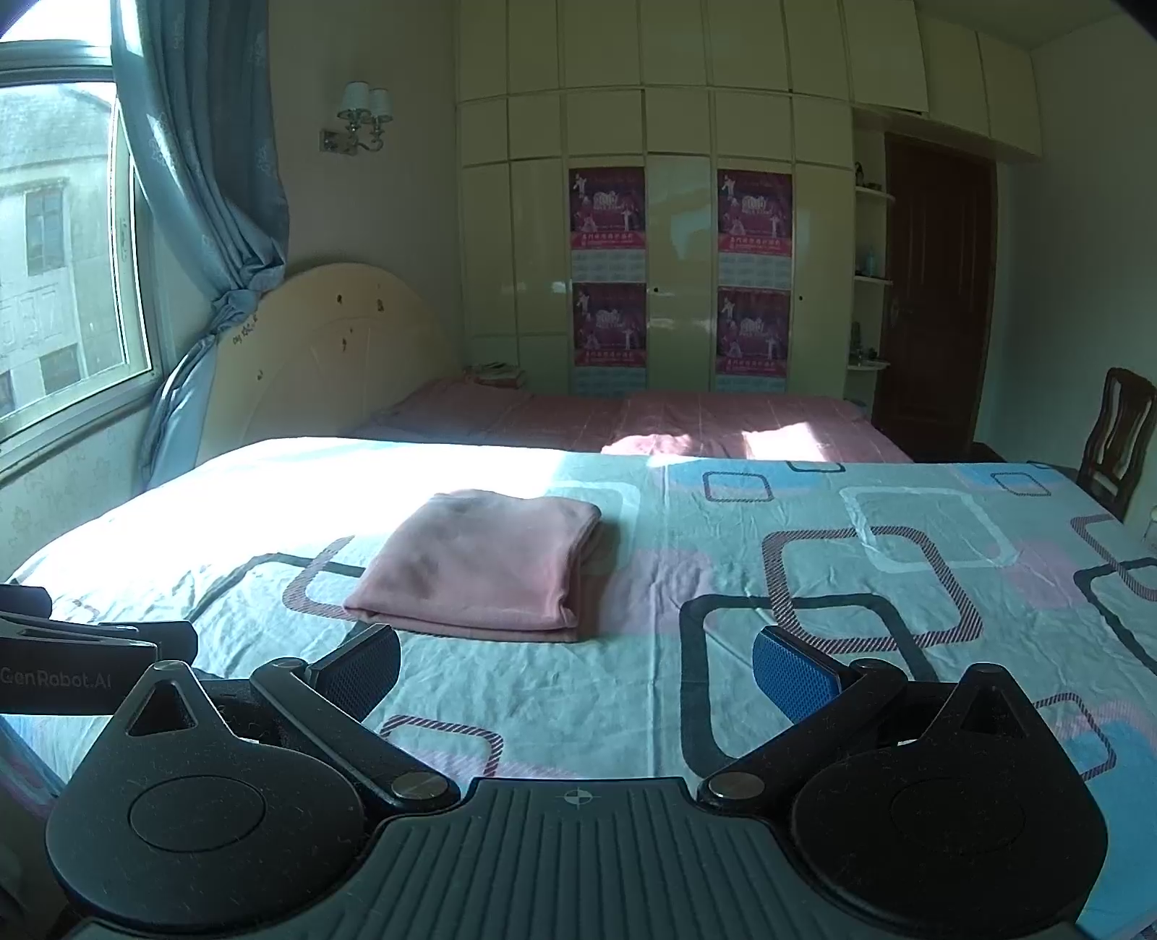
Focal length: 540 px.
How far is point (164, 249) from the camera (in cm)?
95.4
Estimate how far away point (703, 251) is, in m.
2.514
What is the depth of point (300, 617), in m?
0.533
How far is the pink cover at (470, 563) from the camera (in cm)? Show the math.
Actual size ≈ 22.6 cm
Edges: (376, 555), (577, 573)
Size in the image = sqrt((577 - 376)^2 + (573 - 555)^2) = 202 px
Depth = focal length * actual size / size in the image = 540 * 22.6 / 202 = 60.4 cm
